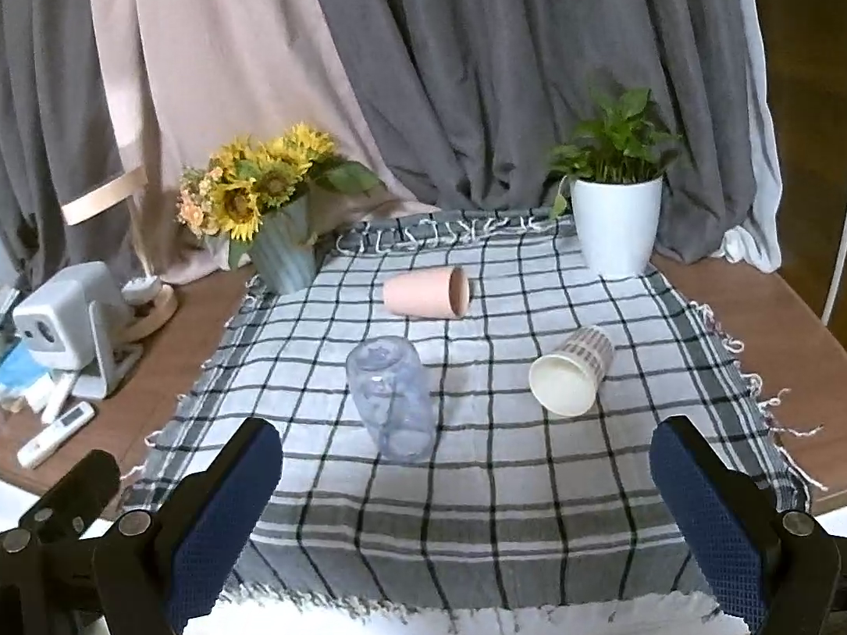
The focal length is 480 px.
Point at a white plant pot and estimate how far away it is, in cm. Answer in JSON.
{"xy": [616, 218], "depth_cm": 64.9}
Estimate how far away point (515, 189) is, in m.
0.828
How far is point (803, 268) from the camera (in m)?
0.580
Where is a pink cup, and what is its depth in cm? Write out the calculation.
Location: (439, 291)
Opposite edges: (383, 292), (469, 292)
Size in pixels = 469 - 383 = 86 px
Real size ≈ 12.1 cm
Distance from the camera = focal length × real size / size in pixels = 480 × 12.1 / 86 = 67.5 cm
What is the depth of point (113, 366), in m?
0.602
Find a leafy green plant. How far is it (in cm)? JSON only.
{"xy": [616, 147], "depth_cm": 60.5}
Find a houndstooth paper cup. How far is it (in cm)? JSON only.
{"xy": [564, 379], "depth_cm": 47.4}
